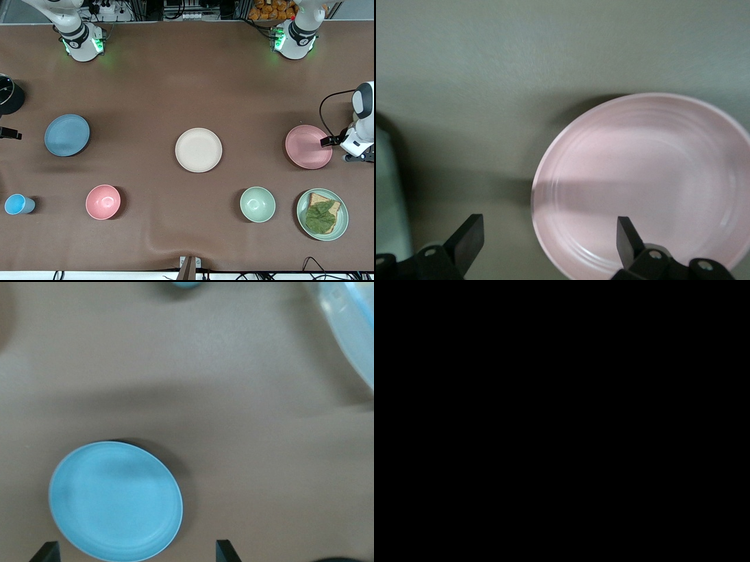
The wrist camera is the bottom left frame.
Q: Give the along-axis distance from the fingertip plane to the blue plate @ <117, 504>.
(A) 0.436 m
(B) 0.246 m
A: (B)
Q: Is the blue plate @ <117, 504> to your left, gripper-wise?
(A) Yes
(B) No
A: (A)
